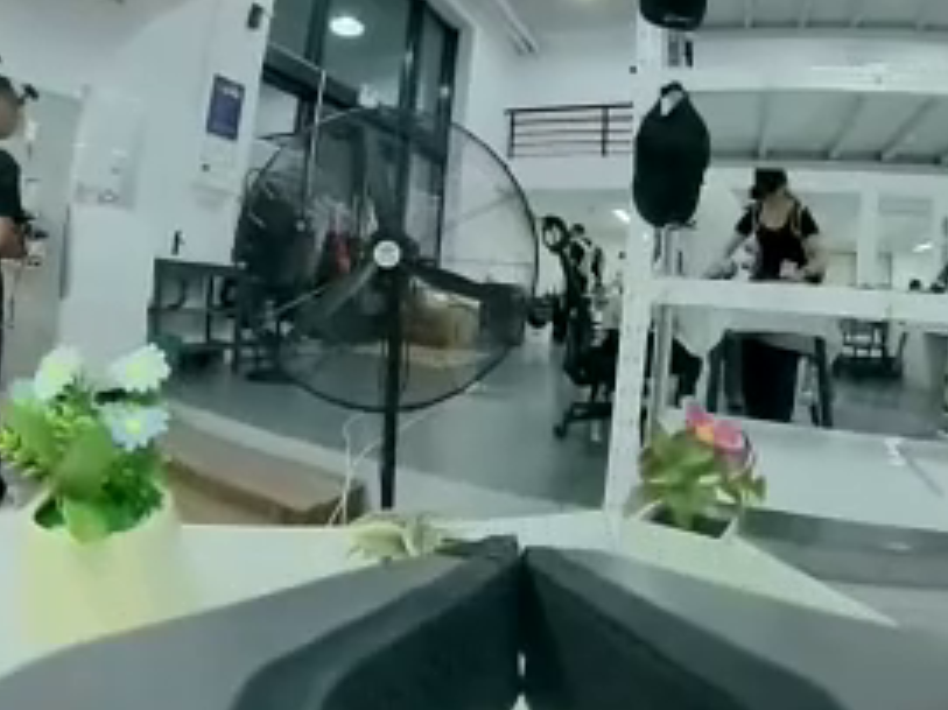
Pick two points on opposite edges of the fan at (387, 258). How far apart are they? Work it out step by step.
True span ~ 78.6 cm
Edges: (291, 378), (482, 141)
Apparent span = sqrt((482 - 291)**2 + (378 - 141)**2) = 304 px
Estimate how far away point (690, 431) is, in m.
0.392
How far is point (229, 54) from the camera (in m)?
3.494
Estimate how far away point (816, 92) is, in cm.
90.5
